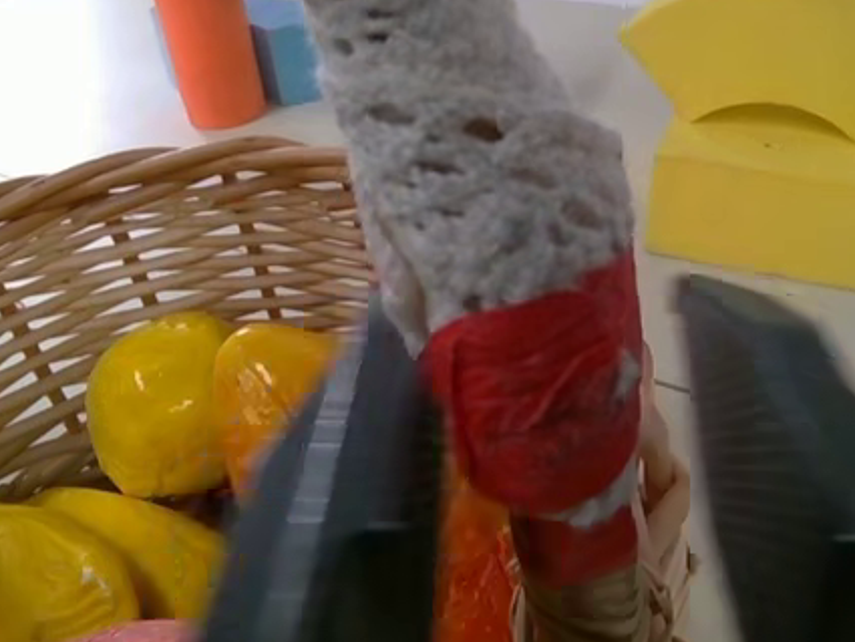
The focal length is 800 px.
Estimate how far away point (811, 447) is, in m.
0.065
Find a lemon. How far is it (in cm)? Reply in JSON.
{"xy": [149, 419], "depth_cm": 20.0}
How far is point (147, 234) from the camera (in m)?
0.223
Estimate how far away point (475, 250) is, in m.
0.058
